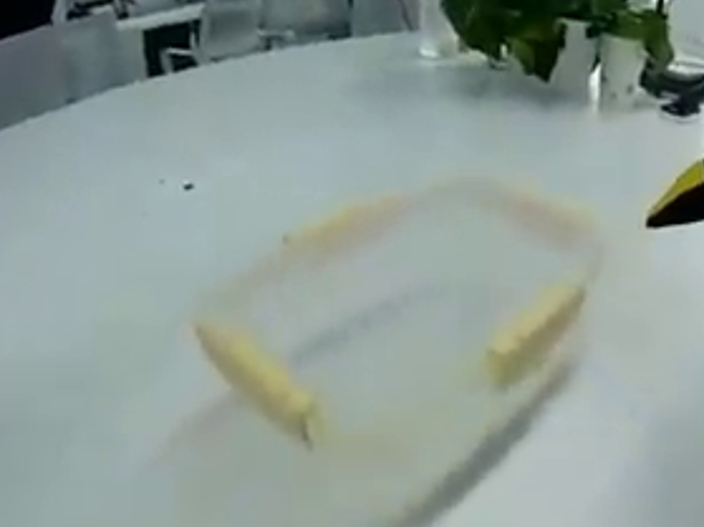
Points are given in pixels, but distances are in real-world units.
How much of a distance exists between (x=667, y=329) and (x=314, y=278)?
0.223m

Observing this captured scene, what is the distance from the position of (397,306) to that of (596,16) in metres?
0.603

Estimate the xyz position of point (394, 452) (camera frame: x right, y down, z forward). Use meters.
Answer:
(0.017, 0.082, 0.223)

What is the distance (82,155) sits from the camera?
0.634 m

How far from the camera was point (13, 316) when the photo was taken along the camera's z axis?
0.335 metres

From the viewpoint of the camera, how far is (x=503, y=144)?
1.773 ft

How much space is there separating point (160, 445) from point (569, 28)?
73.8cm

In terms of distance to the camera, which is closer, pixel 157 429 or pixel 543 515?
pixel 543 515

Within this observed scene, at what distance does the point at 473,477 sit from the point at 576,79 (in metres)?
0.707

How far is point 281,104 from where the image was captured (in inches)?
28.21

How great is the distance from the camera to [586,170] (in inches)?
18.97

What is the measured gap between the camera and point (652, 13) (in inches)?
24.81

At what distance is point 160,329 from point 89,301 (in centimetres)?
7.6

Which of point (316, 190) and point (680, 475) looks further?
point (316, 190)

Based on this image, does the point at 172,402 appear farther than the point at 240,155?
No

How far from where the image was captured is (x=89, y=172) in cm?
57.0

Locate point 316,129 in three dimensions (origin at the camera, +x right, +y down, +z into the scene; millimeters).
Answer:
(-44, -154, 603)

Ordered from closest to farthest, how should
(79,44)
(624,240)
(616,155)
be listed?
(624,240)
(616,155)
(79,44)

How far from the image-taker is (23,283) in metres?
0.373

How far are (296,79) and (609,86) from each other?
0.495 meters

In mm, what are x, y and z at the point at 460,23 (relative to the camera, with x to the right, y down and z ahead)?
(159, -388, 785)

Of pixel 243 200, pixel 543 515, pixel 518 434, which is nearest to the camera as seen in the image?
pixel 543 515

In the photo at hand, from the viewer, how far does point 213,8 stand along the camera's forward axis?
2839 mm
